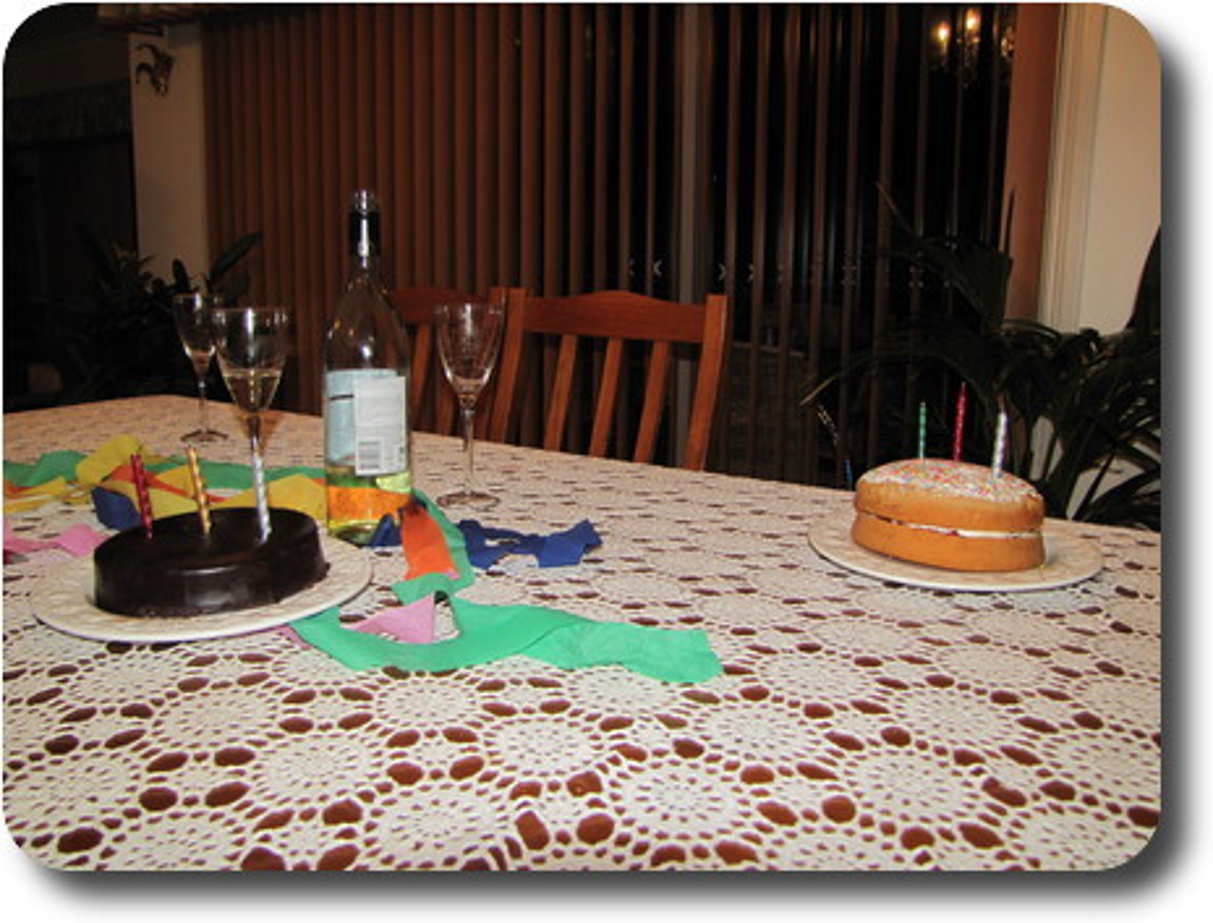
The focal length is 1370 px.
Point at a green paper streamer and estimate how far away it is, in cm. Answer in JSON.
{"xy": [511, 631], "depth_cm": 101.4}
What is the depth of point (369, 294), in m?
1.383
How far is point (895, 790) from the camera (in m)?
0.836
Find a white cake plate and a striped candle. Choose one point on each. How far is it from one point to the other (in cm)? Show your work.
White cake plate: at (108, 626), depth ≈ 98.7 cm
Striped candle: at (199, 490), depth ≈ 103.5 cm
Difference in the image plane ≈ 11.0 cm
Depth difference = 103.5 − 98.7 = 4.8 cm
Straight-line distance = √(difference in the image plane² + depth difference²) = √(11.0² + 4.8²) = 12.0 cm
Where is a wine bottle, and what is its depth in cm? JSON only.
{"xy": [364, 393], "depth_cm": 124.4}
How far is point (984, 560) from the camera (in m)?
1.161
